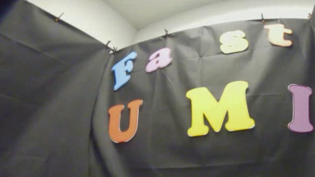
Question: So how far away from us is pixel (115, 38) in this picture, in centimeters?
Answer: 239.4 centimeters

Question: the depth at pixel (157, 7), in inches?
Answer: 94.1 inches

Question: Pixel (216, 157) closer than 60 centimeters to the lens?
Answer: no

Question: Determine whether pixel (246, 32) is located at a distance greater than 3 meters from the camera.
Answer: no

